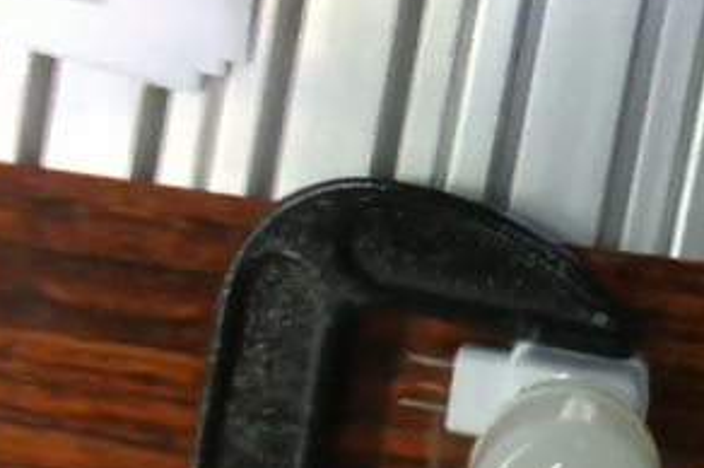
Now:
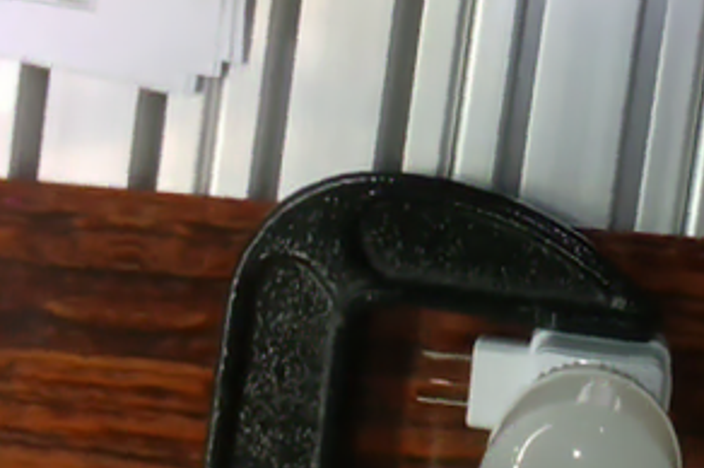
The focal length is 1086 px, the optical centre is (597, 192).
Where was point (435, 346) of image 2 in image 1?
[420, 351]
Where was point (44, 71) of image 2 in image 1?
[53, 61]
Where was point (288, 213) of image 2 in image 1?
[283, 214]
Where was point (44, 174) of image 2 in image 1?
[49, 162]
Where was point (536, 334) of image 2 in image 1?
[518, 345]
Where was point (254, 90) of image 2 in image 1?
[256, 90]
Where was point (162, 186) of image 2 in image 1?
[163, 180]
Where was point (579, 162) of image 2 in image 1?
[569, 177]
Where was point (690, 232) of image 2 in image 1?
[674, 253]
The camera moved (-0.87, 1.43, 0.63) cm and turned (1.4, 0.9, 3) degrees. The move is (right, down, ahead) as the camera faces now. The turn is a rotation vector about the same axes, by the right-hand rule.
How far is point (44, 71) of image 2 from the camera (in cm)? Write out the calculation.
In image 1: (53, 61)
Lens distortion: small
With the camera's turn undone = (53, 61) rotated by (-1.4, -0.9, -3) degrees = (27, 116)
Disparity in y = 116 - 71 = 45 px
Pixels from centre = 116 - 192 = -76 px
Depth = (focal length * move down - pixels from centre * move ahead) / disparity = (1086 * 1.43 - (-76) * 0.63) / 45 = (1552.98 - (-47.88)) / 45 = 1600.86 / 45 = 35.6 cm
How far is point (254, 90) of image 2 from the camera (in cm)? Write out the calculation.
In image 1: (256, 90)
Lens distortion: small
With the camera's turn undone = (256, 90) rotated by (-1.4, -0.9, -3) degrees = (234, 135)
Disparity in y = 135 - 90 = 45 px
Pixels from centre = 135 - 192 = -57 px
Depth = (focal length * move down - pixels from centre * move ahead) / disparity = (1086 * 1.43 - (-57) * 0.63) / 45 = (1552.98 - (-35.91)) / 45 = 1588.89 / 45 = 35.3 cm
